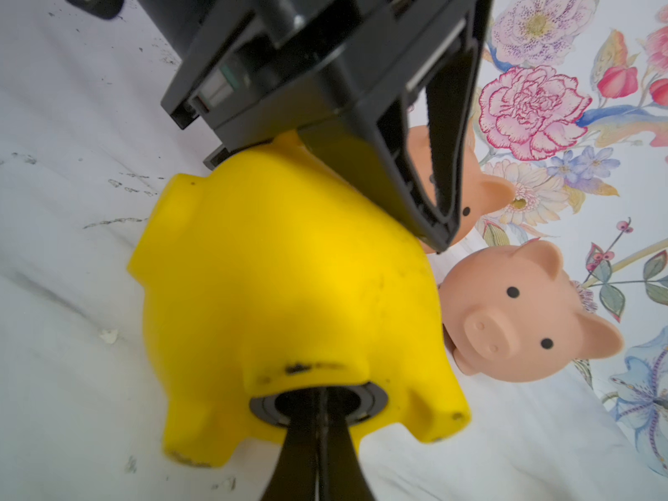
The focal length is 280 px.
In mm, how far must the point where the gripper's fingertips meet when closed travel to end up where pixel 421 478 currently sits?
133

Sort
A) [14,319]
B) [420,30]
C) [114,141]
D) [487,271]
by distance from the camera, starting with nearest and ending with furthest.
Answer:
[420,30]
[14,319]
[114,141]
[487,271]

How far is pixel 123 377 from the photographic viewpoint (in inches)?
4.23

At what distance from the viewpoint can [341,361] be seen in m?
0.07

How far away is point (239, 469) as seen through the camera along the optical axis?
4.72 inches

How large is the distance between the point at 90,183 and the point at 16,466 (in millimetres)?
108

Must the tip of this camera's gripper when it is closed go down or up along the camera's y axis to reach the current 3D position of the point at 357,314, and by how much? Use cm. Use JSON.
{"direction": "up", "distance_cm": 3.2}

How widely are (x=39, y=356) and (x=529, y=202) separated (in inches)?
24.23

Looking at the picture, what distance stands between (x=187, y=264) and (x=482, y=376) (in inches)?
11.96

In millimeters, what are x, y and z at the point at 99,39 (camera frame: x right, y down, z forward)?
(-160, -133, 174)

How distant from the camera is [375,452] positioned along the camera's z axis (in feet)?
0.55

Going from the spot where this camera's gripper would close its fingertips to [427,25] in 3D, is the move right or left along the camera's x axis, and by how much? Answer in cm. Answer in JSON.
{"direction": "right", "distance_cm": 2.7}

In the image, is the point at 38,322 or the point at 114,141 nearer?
the point at 38,322

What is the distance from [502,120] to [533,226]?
0.18 meters

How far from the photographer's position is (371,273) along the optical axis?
80 mm

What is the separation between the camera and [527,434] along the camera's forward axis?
0.959ft

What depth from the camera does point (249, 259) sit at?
0.243ft

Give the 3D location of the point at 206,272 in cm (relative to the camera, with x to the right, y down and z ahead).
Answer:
(-3.6, 0.5, 7.7)

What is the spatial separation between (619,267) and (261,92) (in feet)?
2.04

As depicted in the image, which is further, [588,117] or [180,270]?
[588,117]

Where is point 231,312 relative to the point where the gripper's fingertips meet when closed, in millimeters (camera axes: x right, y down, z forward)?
(-22, -32, -21)

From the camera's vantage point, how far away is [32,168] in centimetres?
11.7

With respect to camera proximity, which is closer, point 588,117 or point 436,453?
point 436,453

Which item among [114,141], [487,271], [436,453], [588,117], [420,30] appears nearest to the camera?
[420,30]

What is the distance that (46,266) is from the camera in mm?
106

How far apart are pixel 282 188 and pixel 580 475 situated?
43.5cm

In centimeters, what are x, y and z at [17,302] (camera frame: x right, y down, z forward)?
(-11.7, 1.8, 9.6)
